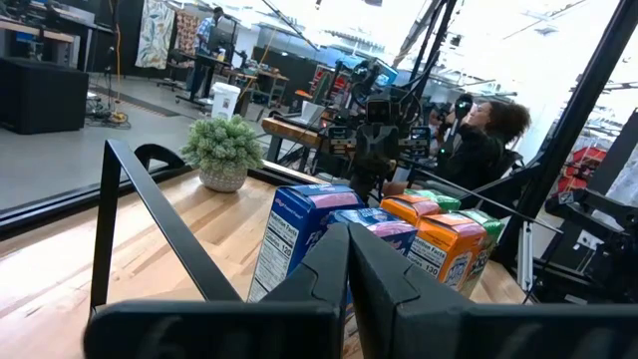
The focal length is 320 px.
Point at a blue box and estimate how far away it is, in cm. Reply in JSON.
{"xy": [304, 203], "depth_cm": 24.8}
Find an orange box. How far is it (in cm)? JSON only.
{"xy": [406, 205], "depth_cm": 32.0}
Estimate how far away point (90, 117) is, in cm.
370.2
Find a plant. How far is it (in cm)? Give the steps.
Pixel: (222, 149)
Endpoints: (181, 151), (256, 141)
Apparent span = √((256 - 181)² + (151 - 141)²) = 76 px
True span ≈ 14.3 cm
Depth = focal length · true span / apparent span = 320 · 14.3 / 76 = 60.2 cm
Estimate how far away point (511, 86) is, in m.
4.470
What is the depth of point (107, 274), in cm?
24.6
